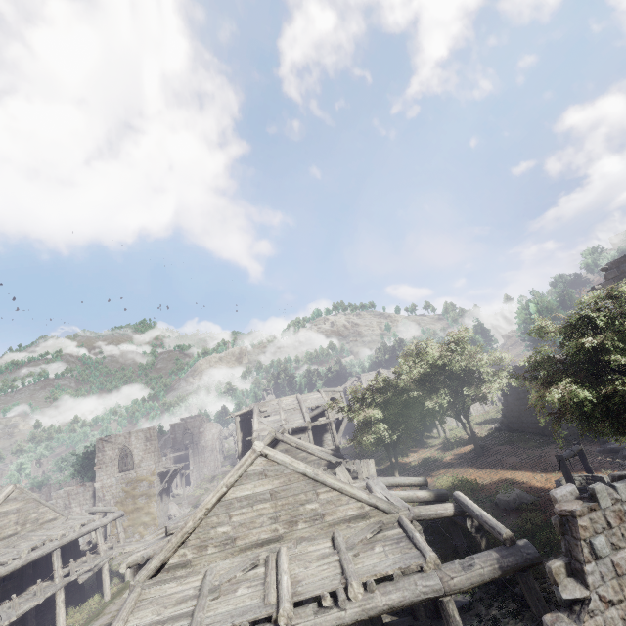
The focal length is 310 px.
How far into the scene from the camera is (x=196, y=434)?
59.0 m

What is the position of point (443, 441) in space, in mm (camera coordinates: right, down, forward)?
(12842, 12649, 30781)

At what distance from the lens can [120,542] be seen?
82.7 feet

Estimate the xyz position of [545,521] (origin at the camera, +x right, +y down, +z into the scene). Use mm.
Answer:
(9237, 8303, 12445)

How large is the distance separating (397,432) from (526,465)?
8255 mm

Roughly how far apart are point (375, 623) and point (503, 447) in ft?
51.4

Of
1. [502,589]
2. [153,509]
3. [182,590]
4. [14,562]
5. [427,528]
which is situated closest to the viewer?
[182,590]

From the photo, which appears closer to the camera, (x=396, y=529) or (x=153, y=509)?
(x=396, y=529)

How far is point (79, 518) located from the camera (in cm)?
2358

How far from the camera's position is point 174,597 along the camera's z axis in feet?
29.6

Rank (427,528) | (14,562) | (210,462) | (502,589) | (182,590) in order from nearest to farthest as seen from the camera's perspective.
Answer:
(182,590), (502,589), (427,528), (14,562), (210,462)

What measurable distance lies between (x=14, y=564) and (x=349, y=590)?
2029 centimetres

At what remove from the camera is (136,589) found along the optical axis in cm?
939

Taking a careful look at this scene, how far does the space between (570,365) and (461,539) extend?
8.06 m

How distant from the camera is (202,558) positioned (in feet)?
33.2

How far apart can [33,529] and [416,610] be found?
25120 millimetres

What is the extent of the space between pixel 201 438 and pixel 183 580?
5431cm

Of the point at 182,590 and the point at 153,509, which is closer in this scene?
the point at 182,590

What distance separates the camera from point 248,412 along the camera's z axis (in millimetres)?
34844

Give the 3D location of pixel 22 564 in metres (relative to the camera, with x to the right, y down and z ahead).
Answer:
(-16.10, 13.98, 17.38)

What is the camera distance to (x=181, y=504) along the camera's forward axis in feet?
144

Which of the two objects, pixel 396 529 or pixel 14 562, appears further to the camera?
pixel 14 562

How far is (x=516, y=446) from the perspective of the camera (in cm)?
2052
